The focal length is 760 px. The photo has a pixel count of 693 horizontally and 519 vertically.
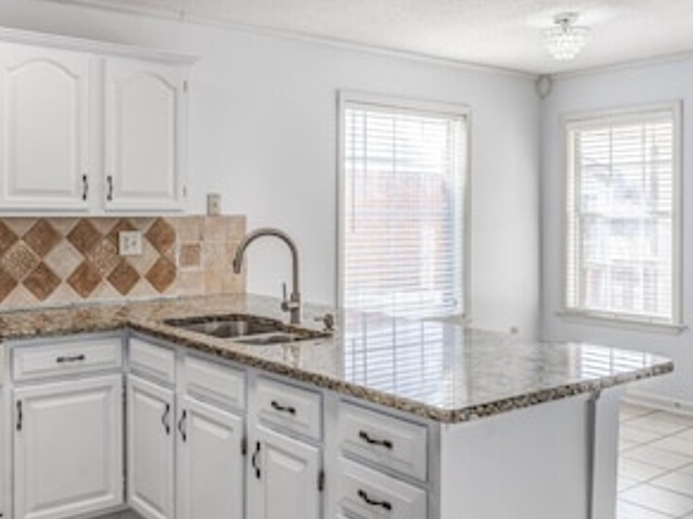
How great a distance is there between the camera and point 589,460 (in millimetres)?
2175

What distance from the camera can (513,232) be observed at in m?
5.73

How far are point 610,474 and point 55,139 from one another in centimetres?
234

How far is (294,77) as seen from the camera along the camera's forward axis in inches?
170

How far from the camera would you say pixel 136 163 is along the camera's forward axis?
3.27 metres

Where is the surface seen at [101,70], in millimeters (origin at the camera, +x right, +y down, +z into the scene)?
(-1067, -822, 3123)

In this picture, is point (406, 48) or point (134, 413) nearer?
point (134, 413)

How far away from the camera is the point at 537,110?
5.89m

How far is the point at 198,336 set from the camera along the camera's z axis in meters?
2.60

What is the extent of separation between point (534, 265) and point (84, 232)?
3.60m

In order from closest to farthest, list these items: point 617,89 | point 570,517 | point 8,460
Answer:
point 570,517
point 8,460
point 617,89

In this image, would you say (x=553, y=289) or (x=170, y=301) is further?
(x=553, y=289)

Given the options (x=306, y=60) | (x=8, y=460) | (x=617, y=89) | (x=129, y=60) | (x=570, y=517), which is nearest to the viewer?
(x=570, y=517)

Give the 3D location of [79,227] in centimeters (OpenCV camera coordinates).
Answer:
(-126, -15, 341)

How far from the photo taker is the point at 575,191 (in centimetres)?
583

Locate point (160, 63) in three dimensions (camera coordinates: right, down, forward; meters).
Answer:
(-0.85, -0.90, 3.32)

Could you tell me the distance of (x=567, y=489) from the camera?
2.12m

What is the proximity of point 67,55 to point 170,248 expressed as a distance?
3.72 feet

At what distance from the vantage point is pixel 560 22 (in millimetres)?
4118

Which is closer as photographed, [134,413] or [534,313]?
[134,413]

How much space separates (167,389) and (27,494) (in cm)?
67

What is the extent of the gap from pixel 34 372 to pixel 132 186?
953mm

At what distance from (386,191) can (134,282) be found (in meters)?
1.87
